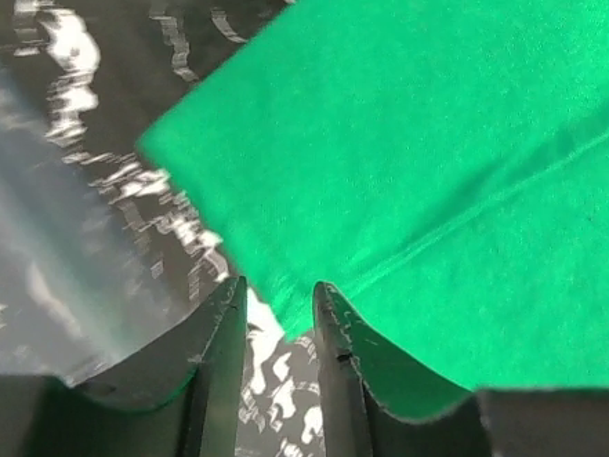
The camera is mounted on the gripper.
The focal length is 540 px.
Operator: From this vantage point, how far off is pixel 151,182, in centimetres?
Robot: 24.6 centimetres.
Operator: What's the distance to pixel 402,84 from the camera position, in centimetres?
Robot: 21.4 centimetres.
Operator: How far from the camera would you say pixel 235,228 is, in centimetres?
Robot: 24.2 centimetres.
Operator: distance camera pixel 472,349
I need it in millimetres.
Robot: 250 millimetres.
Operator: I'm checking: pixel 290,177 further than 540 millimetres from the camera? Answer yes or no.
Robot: No.
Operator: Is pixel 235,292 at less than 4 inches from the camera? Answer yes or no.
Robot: No.
